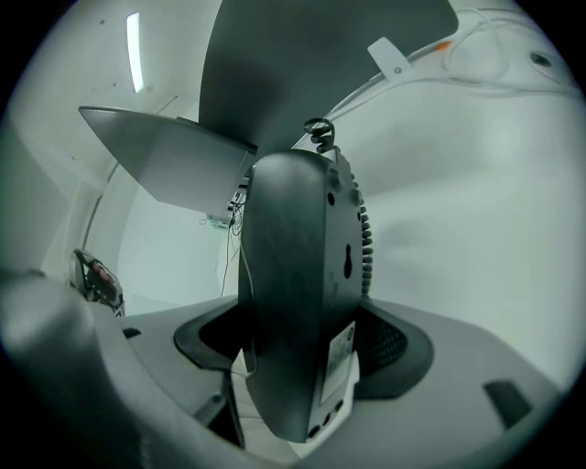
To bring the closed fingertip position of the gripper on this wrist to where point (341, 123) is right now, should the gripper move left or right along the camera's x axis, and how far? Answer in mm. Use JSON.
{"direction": "right", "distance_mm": 82}

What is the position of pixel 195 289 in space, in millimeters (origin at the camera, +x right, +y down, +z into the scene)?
(-1435, 825, 1640)

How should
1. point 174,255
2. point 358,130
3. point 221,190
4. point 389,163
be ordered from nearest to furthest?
1. point 389,163
2. point 358,130
3. point 221,190
4. point 174,255

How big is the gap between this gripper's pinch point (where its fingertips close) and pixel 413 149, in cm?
18.2

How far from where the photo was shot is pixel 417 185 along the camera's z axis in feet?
0.33

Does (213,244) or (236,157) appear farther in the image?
(213,244)

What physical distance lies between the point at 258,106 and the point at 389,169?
25.8cm

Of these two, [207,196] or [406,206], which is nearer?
[406,206]

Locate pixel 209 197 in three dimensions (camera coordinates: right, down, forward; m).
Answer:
(-0.298, -0.119, 0.424)

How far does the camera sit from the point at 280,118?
0.758 ft

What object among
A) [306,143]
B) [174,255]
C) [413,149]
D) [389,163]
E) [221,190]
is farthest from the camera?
[174,255]

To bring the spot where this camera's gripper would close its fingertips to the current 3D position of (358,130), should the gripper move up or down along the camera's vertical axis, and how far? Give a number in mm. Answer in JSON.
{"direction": "up", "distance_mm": 190}

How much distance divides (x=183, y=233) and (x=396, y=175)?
2261mm

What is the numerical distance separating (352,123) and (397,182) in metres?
0.12

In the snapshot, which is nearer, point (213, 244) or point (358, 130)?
point (358, 130)

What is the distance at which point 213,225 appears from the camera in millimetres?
1387

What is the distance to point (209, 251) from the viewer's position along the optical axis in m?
1.80

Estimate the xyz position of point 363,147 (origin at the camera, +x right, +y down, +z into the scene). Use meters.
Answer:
(0.085, -0.105, 0.147)

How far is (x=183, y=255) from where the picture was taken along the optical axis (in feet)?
5.24

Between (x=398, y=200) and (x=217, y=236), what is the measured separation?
2.13 metres

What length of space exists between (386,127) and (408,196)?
3.36 inches

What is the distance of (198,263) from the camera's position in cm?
169.3

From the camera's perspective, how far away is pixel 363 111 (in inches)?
5.78

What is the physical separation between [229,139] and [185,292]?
2258mm

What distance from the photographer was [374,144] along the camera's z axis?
0.437 ft

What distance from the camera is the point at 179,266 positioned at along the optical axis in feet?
5.11

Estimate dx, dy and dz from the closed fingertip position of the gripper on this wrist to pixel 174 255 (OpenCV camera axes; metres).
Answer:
(-1.664, 0.272, 1.423)
